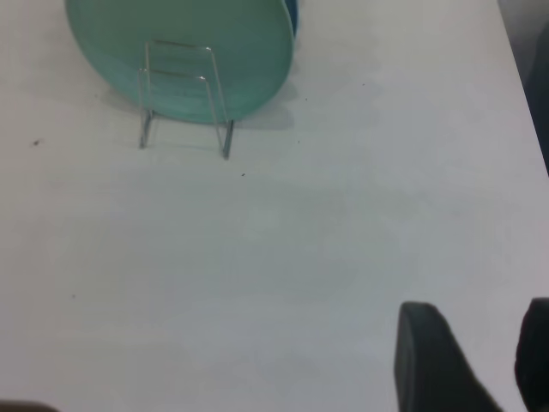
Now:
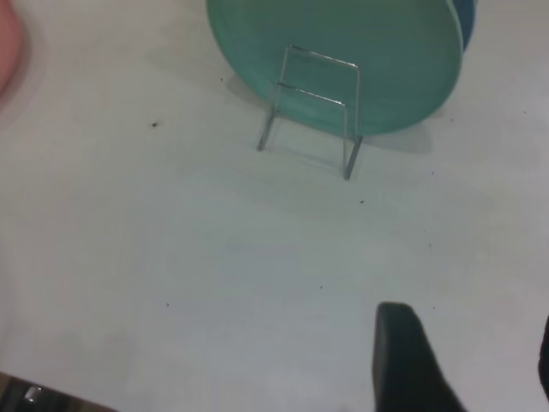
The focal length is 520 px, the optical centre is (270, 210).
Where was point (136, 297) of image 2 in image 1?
[42, 297]
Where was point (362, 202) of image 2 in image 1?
[243, 174]
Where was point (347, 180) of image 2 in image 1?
[227, 160]
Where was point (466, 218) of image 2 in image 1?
[332, 171]
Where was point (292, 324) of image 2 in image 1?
[199, 288]
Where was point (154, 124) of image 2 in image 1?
[36, 143]
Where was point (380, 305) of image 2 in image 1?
[274, 254]
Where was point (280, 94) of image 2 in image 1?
[152, 96]
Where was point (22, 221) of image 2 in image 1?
out of view
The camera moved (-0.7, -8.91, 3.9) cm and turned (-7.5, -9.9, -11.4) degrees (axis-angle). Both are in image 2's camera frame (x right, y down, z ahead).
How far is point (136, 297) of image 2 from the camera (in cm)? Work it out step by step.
Match in image 1: (42, 297)
Lens distortion: small
Without the rotation = (42, 297) rotated by (7.5, 9.9, 11.4) degrees = (138, 190)
Disparity in y = 190 - 297 = -107 px
Pixels from centre = 190 - 210 = -20 px
Depth = (focal length · move down - pixels from centre · move ahead) / disparity = (520 · (-8.91) - (-20) · 3.9) / (-107) = (-4633.2 - (-78)) / (-107) = -4555.2 / (-107) = 42.6 cm
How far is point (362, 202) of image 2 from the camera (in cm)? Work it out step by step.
Match in image 1: (243, 174)
Lens distortion: small
Without the rotation = (243, 174) rotated by (7.5, 9.9, 11.4) degrees = (348, 109)
Disparity in y = 109 - 202 = -93 px
Pixels from centre = 109 - 210 = -101 px
Depth = (focal length · move down - pixels from centre · move ahead) / disparity = (520 · (-8.91) - (-101) · 3.9) / (-93) = (-4633.2 - (-393.9)) / (-93) = -4239.3 / (-93) = 45.6 cm
